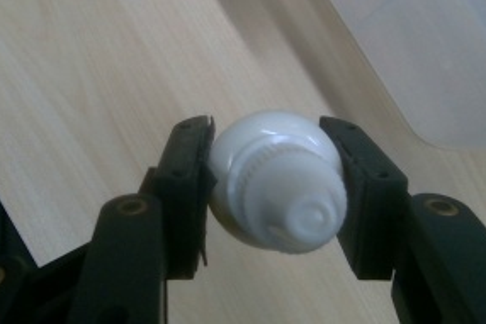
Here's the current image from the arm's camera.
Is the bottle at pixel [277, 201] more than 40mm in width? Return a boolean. false
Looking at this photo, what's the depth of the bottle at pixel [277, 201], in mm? Roughly 71mm.
